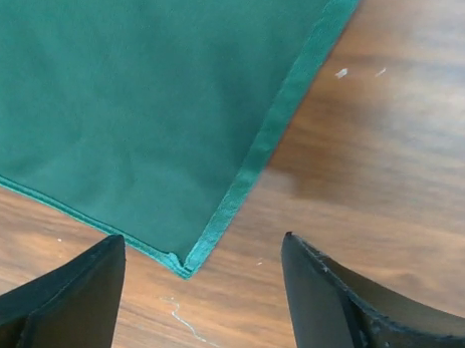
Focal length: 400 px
What is the Euclidean distance from the gripper fingertips to the green cloth near (123, 86)?
A: 12.5 cm B: 6.9 cm

B

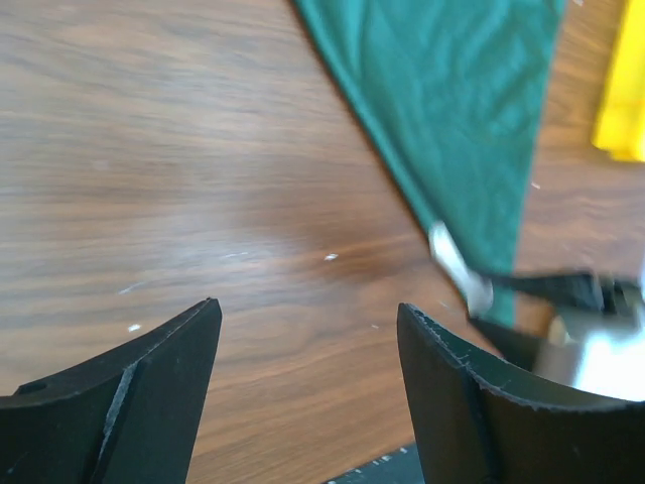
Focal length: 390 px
What is the Euclidean distance from the gripper fingertips to the green cloth near (441, 78)?
A: 27.3 cm B: 18.7 cm

A

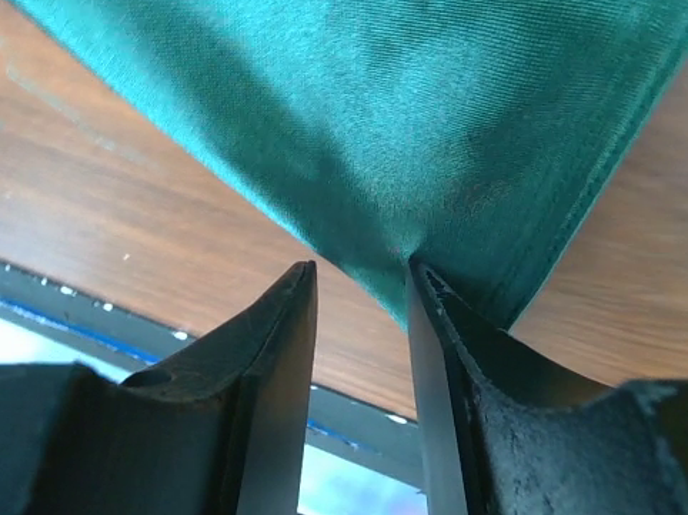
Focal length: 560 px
What is the Euclidean distance from the gripper fingertips to the green cloth near (416, 49)?
A: 0.7 cm B: 3.4 cm C: 1.6 cm D: 7.1 cm

D

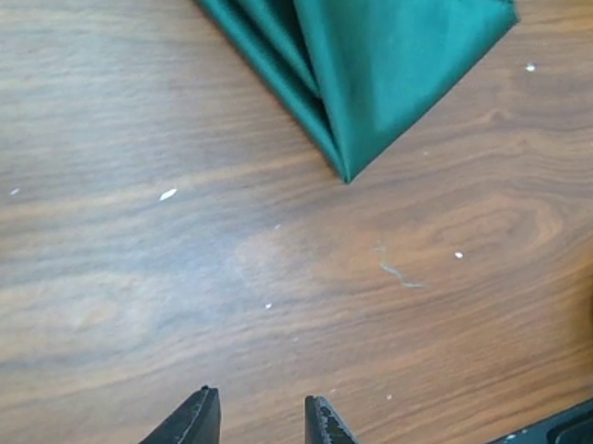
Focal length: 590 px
What is the Euclidean distance from the gripper fingertips to the green cloth near (360, 28)?
A: 18.1 cm B: 26.3 cm

B

